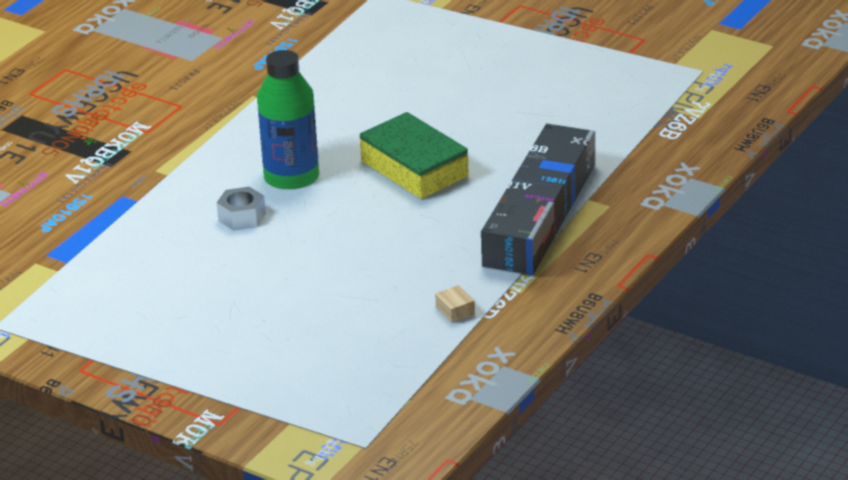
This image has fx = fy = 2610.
how far away is the box at (538,199) from the camera in this shot
No need to be exact. 2.3 metres
What's the distance from my viewpoint to the sponge at (414,155)? No need to be exact. 2.4 metres
What's the z-distance of the nut at (241,208) from the camera? No need to be exact. 2.4 metres
